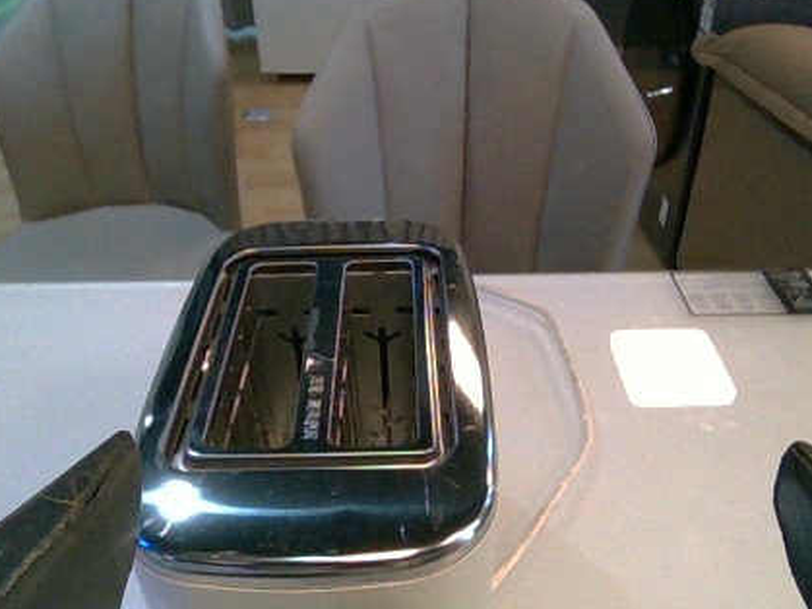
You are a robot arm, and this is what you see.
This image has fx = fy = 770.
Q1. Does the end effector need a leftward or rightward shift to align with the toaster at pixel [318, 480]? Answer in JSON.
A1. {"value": "left"}

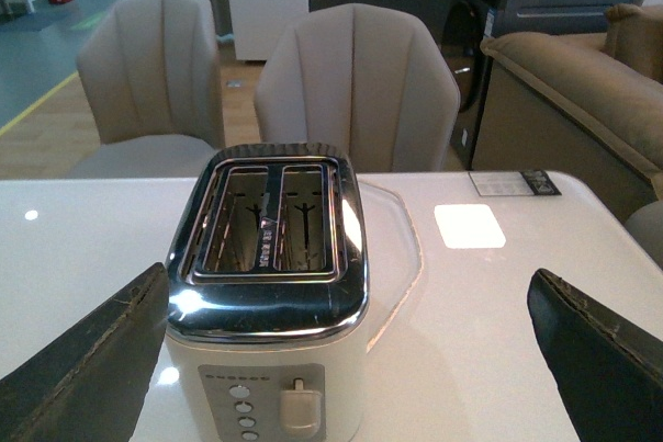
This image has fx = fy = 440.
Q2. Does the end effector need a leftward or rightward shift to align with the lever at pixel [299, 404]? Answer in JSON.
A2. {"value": "left"}

